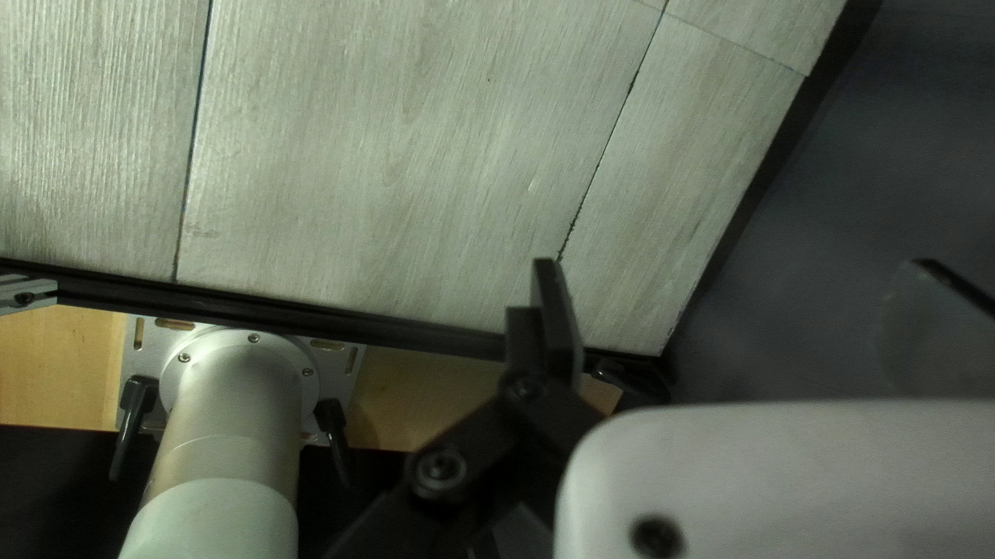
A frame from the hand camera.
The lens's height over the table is 17 inches.
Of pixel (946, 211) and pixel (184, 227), pixel (184, 227) is lower.
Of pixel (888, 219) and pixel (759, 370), pixel (888, 219) is higher.
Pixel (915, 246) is 5 inches above the table.
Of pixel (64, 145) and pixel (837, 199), pixel (837, 199) is higher.
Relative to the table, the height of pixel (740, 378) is 2 inches.
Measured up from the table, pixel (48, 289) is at 1 inch.
